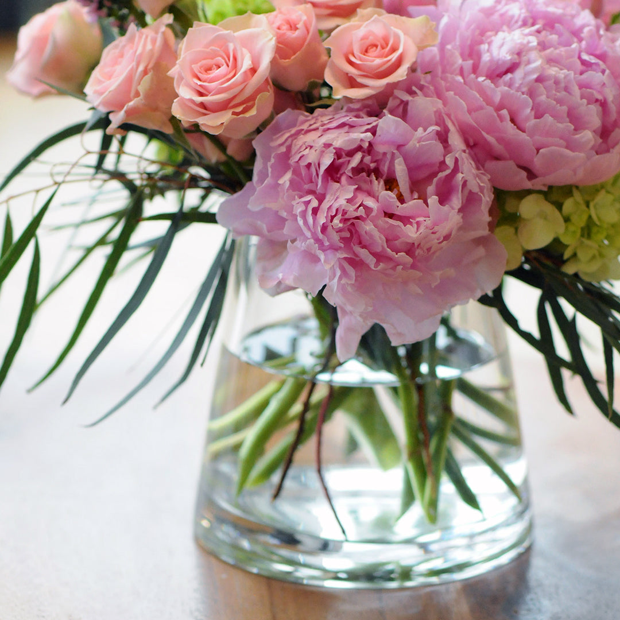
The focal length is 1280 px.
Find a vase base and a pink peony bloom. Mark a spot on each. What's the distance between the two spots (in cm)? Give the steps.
Vase base: pixel (359, 554), depth ≈ 59.3 cm
Pink peony bloom: pixel (371, 214), depth ≈ 48.2 cm
Difference in the image plane ≈ 15.0 cm
Depth difference = 59.3 − 48.2 = 11.1 cm
Distance = √(difference in the image plane² + depth difference²) = √(15.0² + 11.1²) = 18.7 cm
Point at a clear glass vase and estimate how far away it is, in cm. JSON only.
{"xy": [359, 448], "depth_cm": 60.5}
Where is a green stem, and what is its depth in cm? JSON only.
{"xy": [410, 431], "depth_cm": 59.7}
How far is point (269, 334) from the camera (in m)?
0.636
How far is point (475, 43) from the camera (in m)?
0.508
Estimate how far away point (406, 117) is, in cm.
49.9
